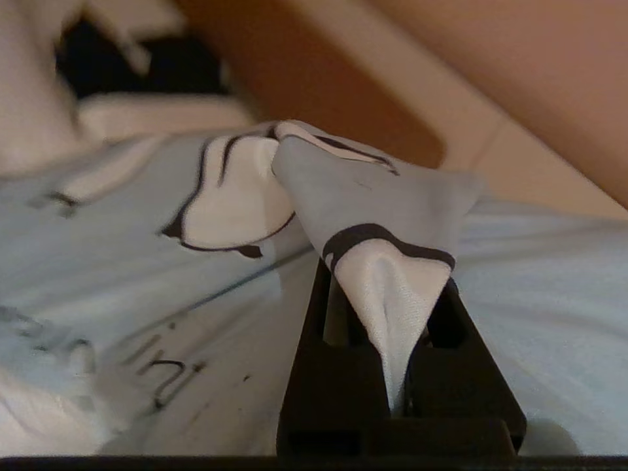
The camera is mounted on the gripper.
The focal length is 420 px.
the spot at (626, 119) vs the spot at (407, 139) farther: spot at (407, 139)
depth reading for the spot at (181, 108) (cm): 129.5
the spot at (55, 95) vs the spot at (424, 116) closest: spot at (424, 116)
closer to viewer the spot at (166, 21) vs the spot at (297, 75): spot at (297, 75)
